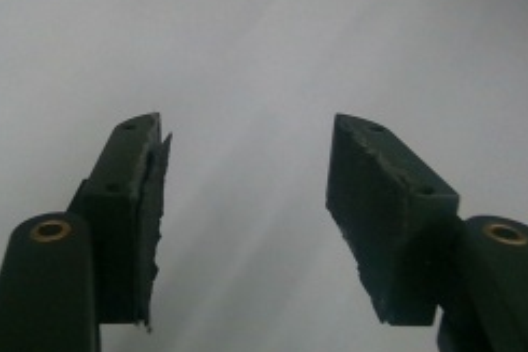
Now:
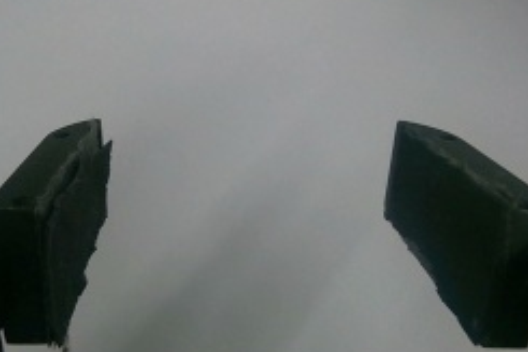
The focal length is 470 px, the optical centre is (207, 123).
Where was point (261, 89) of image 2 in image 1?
[139, 107]
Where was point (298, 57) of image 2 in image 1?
[182, 63]
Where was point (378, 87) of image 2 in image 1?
[272, 88]
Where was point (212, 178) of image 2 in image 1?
hidden
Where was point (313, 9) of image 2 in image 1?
[199, 5]
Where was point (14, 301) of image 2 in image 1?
on the gripper
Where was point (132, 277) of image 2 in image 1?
out of view
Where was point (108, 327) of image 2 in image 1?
out of view
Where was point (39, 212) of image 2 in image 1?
on the gripper
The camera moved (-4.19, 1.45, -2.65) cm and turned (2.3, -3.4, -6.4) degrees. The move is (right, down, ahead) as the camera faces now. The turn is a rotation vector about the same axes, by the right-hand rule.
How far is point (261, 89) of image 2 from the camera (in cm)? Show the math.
Match in image 1: (139, 107)
Lens distortion: small
Corrected for the turn = (139, 107) rotated by (-2.3, 3.4, 6.4) degrees = (168, 120)
Shift in x = 168 - 261 = -93 px
Pixels from centre = 168 - 207 = -39 px
Depth = (focal length * move right - pixels from centre * move ahead) / shift = (470 * (-4.19) - (-39) * (-2.65)) / (-93) = (-1969.3 - 103.35) / (-93) = -2072.65 / (-93) = 22.3 cm
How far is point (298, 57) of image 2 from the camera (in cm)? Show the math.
Match in image 1: (182, 63)
Lens distortion: small
Corrected for the turn = (182, 63) rotated by (-2.3, 3.4, 6.4) degrees = (216, 81)
Shift in x = 216 - 298 = -82 px
Pixels from centre = 216 - 207 = 9 px
Depth = (focal length * move right - pixels from centre * move ahead) / shift = (470 * (-4.19) - 9 * (-2.65)) / (-82) = (-1969.3 - (-23.85)) / (-82) = -1945.45 / (-82) = 23.7 cm
